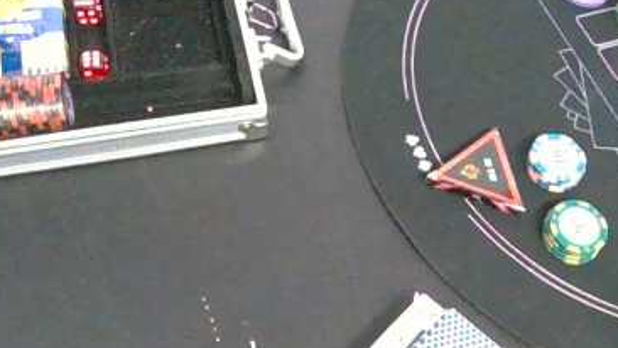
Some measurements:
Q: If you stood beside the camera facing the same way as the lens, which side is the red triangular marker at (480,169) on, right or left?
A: right
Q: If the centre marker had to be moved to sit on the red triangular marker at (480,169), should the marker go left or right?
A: right
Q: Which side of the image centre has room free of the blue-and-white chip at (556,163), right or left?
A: left
